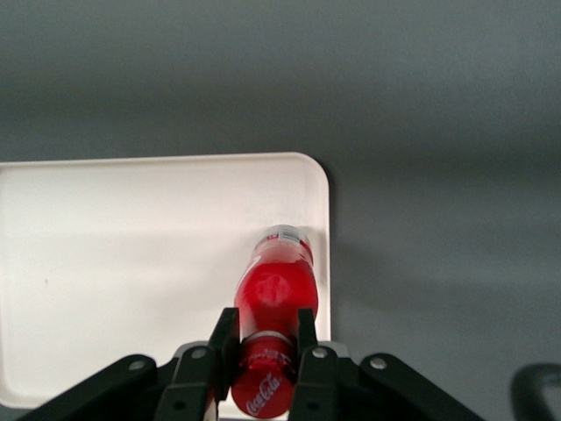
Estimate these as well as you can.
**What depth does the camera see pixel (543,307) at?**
0.320 meters

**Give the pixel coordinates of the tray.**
(131,263)

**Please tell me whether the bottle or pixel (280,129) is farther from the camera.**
pixel (280,129)

